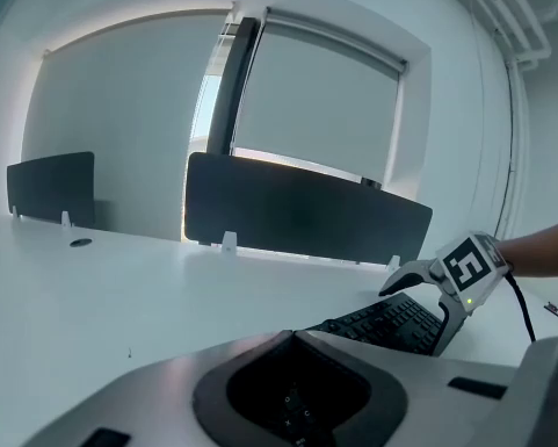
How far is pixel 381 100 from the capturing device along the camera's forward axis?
0.667m

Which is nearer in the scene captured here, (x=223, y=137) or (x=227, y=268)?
(x=227, y=268)

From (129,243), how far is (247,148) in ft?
1.695

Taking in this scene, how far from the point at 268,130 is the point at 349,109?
36.4 centimetres

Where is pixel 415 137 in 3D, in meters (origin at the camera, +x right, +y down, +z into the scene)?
(0.550, -0.373, 0.577)

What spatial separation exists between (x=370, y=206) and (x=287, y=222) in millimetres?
248

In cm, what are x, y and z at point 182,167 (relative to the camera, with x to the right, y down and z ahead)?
(-34.3, -20.4, 58.6)

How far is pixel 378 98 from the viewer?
0.665m

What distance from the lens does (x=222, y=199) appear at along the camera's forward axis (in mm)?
436

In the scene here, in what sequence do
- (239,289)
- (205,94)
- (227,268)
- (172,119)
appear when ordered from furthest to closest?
1. (205,94)
2. (172,119)
3. (227,268)
4. (239,289)

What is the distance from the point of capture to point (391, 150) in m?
0.714

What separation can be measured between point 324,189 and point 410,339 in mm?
380

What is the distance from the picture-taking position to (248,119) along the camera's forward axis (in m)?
0.642

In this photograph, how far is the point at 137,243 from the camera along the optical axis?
412mm

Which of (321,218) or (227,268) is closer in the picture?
(227,268)

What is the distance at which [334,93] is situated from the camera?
0.648 meters

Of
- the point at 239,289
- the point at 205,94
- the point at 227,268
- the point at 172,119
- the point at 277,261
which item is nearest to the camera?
the point at 239,289

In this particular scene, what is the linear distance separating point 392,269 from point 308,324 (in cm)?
45.1

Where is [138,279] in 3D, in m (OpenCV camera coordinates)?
(-0.261, 0.095, 0.267)

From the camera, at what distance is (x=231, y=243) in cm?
45.8

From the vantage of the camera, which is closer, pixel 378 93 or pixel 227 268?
pixel 227 268

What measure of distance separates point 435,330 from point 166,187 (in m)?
0.852

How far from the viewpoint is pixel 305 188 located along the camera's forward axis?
447 mm
